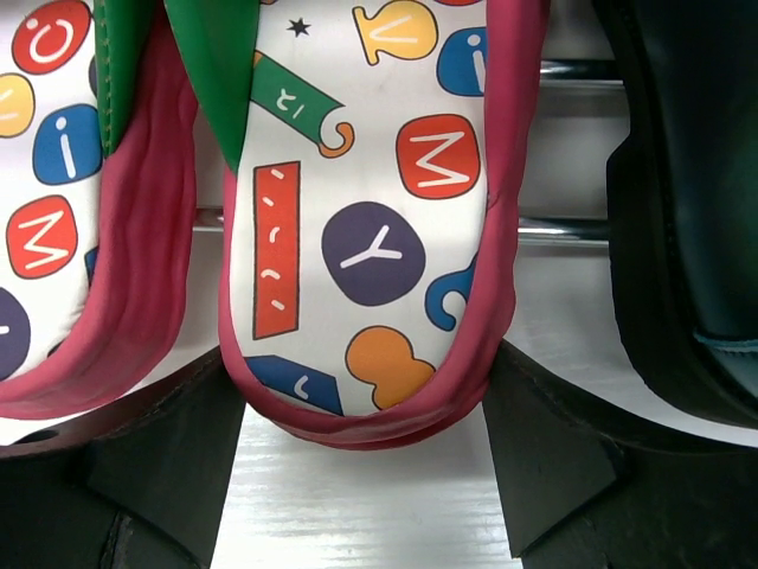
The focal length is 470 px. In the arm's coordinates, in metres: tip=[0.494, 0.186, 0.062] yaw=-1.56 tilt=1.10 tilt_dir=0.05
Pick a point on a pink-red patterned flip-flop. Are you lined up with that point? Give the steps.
Pink-red patterned flip-flop: at (367, 238)
Where the gripper would land if lowered vertically: (364, 348)
Offset right in the picture ~ 0.005 m
Offset up in the picture ~ 0.022 m
Picture right, in the arm's axes = (cos(yaw), sin(yaw)) = (cos(-1.56), sin(-1.56)) = (0.011, -1.000)
Picture up, in the arm's axes = (-sin(yaw), cos(yaw)) = (1.000, 0.011)
Move = offset right * picture right + offset up * picture up = 0.005 * (0.011, -1.000) + 0.022 * (1.000, 0.011) = (0.022, -0.005) m
New position = tip + move = (0.494, 0.186) + (0.022, -0.005) = (0.516, 0.181) m
Distance to move = sqrt(0.022**2 + (-0.005)**2) = 0.023 m
Lined up (within 0.02 m)? 0.023 >= 0.02, so no
